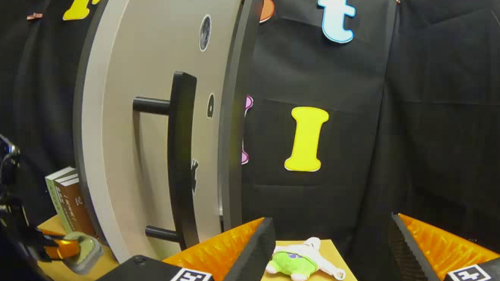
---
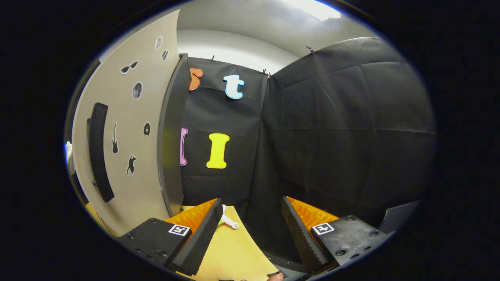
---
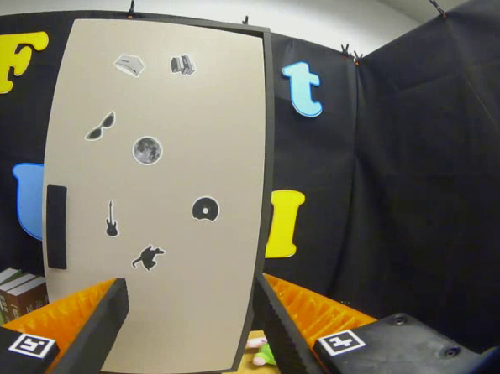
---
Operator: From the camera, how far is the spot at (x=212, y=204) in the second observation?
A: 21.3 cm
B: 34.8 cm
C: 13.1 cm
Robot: C
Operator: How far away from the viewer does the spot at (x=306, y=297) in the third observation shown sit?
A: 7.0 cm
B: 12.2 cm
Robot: B
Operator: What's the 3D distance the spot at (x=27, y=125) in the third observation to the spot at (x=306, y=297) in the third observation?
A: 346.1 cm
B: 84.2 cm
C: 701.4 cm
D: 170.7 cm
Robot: B
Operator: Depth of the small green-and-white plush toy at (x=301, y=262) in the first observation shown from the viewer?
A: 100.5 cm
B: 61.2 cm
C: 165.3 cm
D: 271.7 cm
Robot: B
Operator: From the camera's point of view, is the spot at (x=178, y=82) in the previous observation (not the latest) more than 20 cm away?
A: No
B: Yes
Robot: B
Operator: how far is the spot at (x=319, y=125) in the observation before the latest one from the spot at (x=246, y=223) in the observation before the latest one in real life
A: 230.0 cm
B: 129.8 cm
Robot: B
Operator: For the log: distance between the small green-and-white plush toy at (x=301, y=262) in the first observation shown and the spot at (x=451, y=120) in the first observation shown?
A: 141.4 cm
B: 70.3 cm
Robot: B
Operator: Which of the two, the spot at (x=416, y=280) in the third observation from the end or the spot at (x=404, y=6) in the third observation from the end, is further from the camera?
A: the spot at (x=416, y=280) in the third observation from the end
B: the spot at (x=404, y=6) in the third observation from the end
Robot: B
